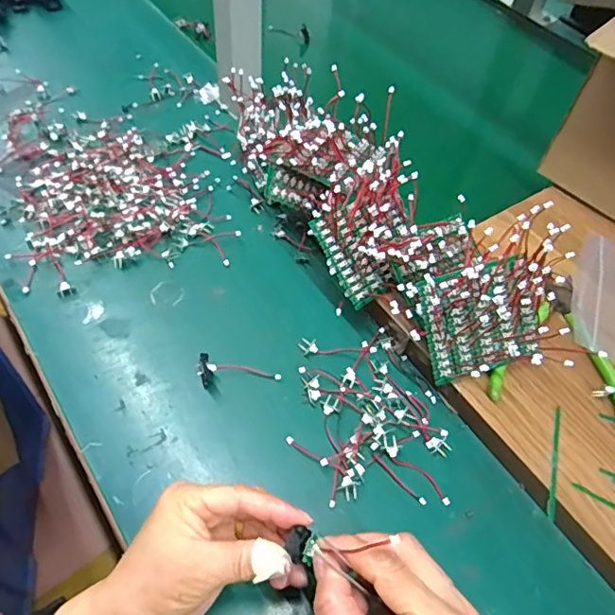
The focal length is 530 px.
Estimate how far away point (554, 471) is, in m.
0.37
